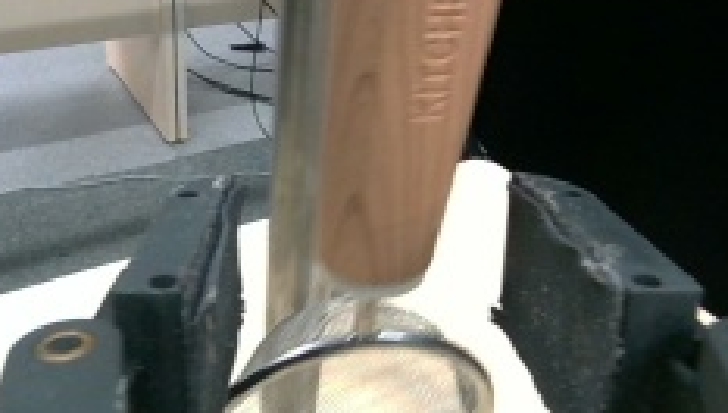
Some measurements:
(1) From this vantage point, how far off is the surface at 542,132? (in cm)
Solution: 140.1 cm.
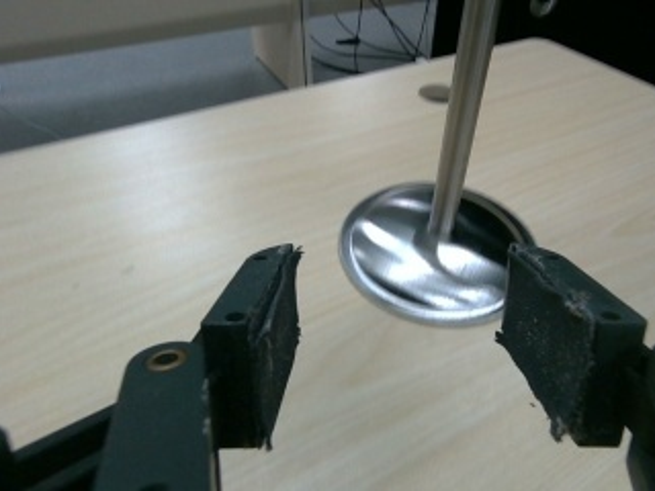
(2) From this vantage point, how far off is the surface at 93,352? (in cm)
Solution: 27.0 cm.
